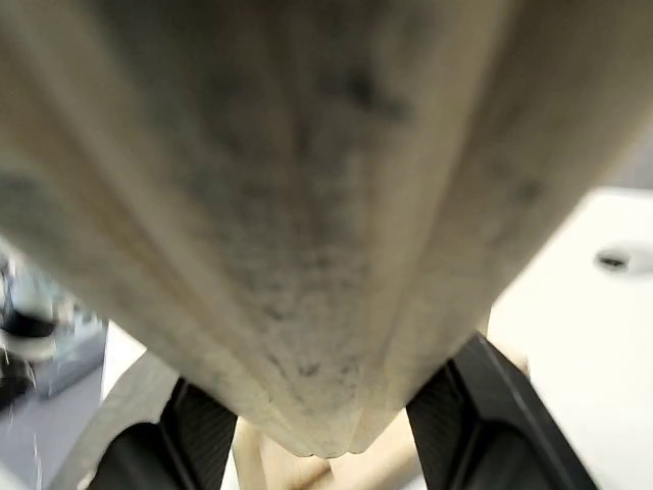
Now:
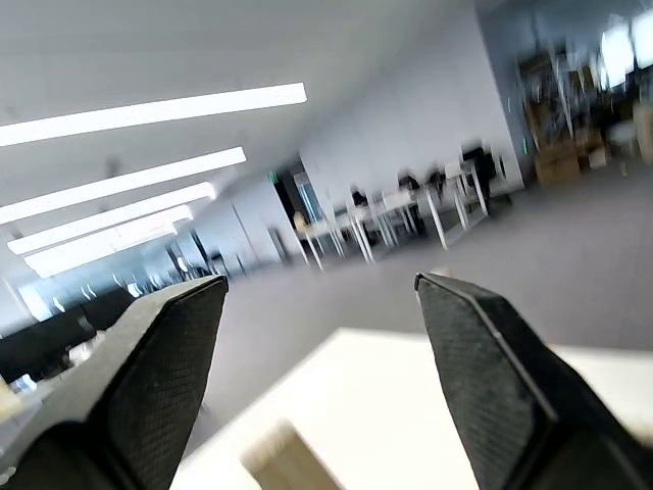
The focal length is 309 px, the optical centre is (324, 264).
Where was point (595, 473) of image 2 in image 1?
on the gripper
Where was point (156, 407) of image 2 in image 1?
on the gripper
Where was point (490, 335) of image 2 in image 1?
on the gripper
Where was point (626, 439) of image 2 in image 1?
on the gripper
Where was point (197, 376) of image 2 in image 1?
on the gripper
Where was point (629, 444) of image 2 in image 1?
on the gripper
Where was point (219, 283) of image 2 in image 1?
on the gripper
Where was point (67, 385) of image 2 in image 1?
on the gripper
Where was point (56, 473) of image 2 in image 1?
on the gripper
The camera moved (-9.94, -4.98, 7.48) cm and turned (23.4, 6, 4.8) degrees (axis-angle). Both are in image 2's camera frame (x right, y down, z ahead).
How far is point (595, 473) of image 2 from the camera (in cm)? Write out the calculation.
In image 1: it moves with the camera, so can't triangulate
Estimated depth ≈ 4.4 cm
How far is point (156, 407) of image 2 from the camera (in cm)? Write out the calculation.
In image 1: it moves with the camera, so can't triangulate
Estimated depth ≈ 6.2 cm
